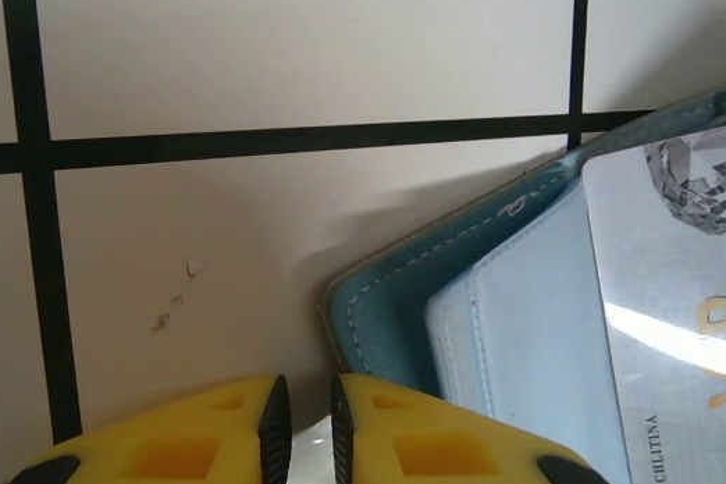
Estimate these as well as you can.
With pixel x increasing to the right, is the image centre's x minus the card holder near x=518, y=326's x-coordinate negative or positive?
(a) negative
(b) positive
(a)
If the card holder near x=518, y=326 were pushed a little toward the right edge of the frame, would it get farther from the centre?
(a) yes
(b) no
(a)
